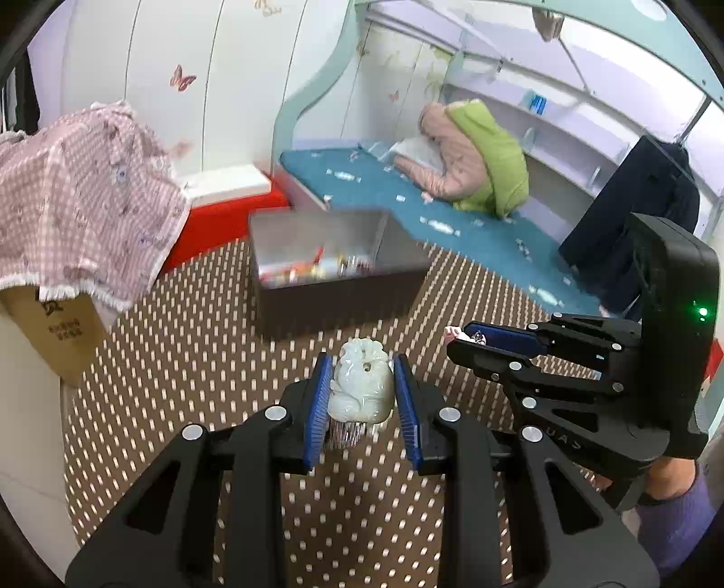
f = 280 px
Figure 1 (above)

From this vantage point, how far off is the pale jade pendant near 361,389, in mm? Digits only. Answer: 116
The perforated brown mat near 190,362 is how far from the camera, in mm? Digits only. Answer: 186
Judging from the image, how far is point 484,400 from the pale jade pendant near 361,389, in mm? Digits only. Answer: 159
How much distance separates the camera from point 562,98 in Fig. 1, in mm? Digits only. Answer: 979
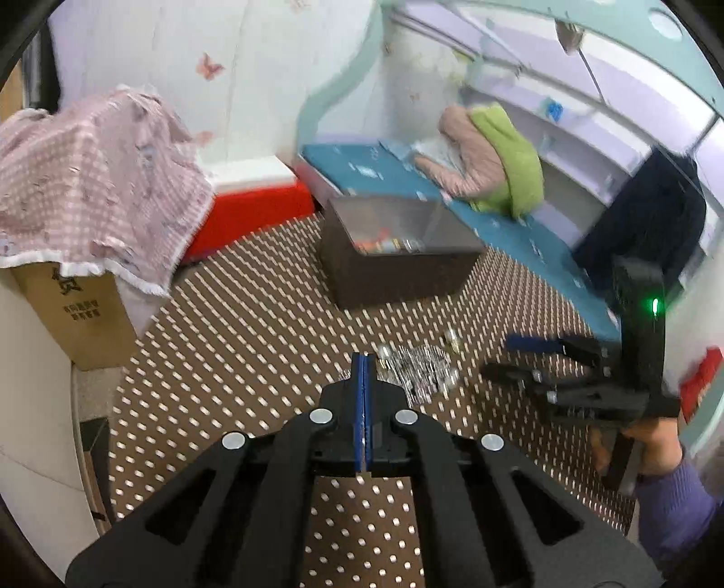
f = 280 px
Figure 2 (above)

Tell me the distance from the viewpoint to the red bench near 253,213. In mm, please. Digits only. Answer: 1108
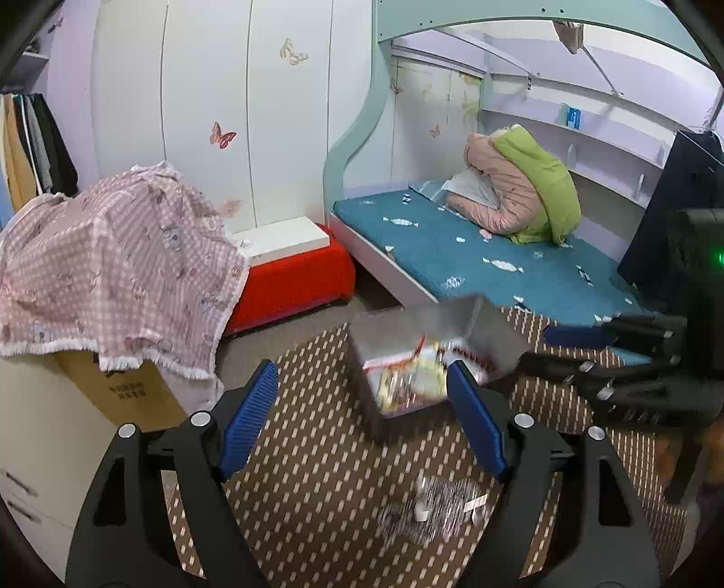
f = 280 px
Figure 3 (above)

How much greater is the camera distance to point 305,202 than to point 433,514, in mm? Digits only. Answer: 1231
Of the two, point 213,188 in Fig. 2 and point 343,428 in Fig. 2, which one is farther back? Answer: point 213,188 in Fig. 2
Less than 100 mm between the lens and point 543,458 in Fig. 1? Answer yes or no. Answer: Yes
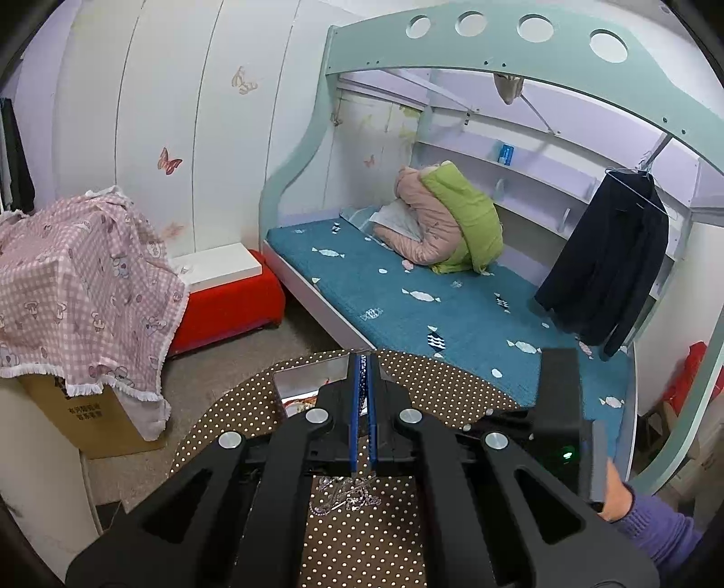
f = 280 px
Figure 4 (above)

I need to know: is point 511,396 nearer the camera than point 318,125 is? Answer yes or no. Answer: Yes
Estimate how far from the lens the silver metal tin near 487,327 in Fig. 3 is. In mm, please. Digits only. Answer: 262
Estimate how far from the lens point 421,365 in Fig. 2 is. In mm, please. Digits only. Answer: 216
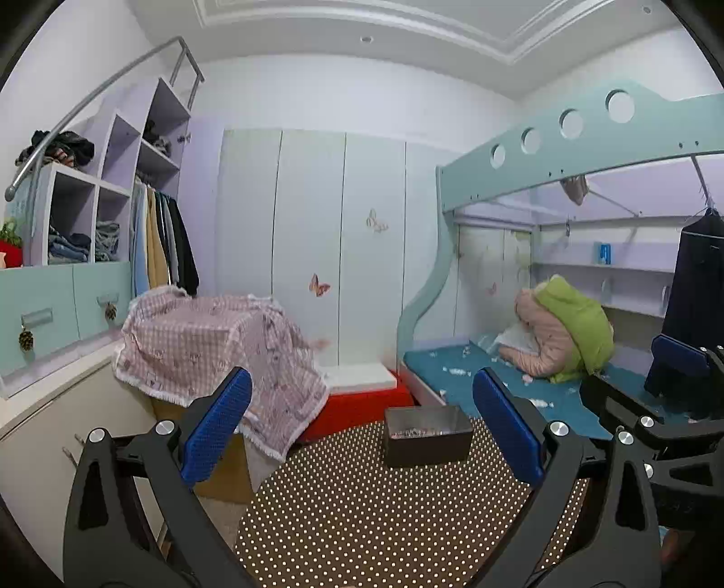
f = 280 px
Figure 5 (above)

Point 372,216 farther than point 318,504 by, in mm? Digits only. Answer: 1329
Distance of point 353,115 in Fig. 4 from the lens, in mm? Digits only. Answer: 1424
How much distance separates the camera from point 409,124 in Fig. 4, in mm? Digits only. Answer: 1718
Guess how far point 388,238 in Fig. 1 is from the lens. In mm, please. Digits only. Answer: 287
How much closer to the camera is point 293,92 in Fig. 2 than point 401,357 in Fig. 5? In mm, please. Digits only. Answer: 646
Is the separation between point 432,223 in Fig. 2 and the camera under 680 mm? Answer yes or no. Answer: Yes
